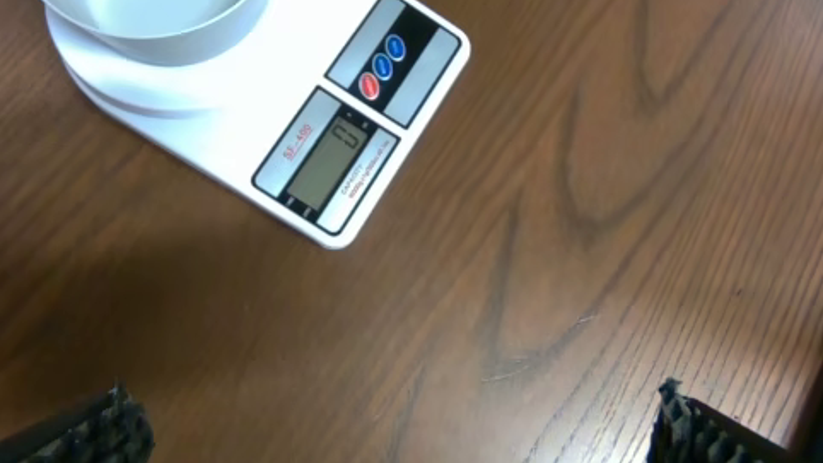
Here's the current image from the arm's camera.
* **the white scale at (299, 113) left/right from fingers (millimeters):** 57 to the left
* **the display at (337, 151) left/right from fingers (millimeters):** 36 to the left
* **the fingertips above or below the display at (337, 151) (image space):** below
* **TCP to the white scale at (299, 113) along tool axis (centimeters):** 23.0
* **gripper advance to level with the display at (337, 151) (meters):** 0.221
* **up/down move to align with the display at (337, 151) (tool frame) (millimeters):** 23 down
